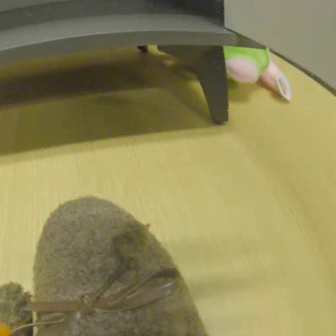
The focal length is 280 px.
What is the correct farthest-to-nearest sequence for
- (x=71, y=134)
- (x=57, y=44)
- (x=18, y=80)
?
(x=18, y=80)
(x=71, y=134)
(x=57, y=44)

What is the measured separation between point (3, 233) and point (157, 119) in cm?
21.9

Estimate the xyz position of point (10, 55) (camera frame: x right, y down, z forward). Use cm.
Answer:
(-11.6, -11.3, 18.9)

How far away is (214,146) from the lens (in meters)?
0.30

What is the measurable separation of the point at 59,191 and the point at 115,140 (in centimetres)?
9.0

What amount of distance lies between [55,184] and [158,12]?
263 mm

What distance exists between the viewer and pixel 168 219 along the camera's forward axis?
22.1 centimetres

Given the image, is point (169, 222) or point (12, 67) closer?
point (169, 222)

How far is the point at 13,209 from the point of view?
20.9cm

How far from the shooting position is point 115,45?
0.22 meters

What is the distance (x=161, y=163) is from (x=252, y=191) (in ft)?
0.31

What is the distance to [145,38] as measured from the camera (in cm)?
22.6

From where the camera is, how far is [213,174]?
26.6 cm

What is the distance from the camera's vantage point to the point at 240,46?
0.25m

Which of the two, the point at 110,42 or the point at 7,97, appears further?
the point at 7,97

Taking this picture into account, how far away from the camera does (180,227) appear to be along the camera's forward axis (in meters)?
0.22

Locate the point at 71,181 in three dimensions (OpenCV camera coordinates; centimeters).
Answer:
(-8.6, 1.4, 24.0)

